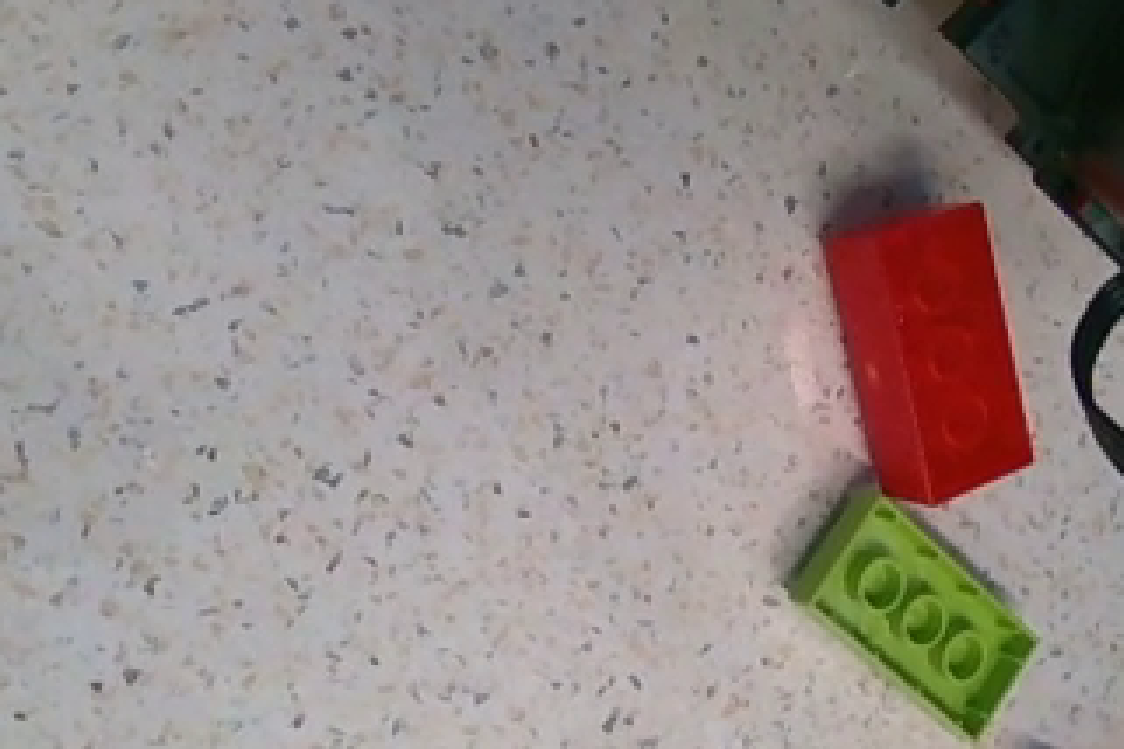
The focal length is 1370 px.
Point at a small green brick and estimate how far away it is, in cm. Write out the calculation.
Pixel: (877, 579)
Edge pixels: (876, 664), (959, 560)
Size in pixels = √((959 − 876)² + (664 − 560)²) = 133 px
Physical size ≈ 3.2 cm
Distance from the camera = focal length × physical size / size in pixels = 1370 × 3.2 / 133 = 33.0 cm
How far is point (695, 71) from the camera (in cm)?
30.2
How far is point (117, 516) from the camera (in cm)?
25.9
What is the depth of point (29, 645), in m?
0.254
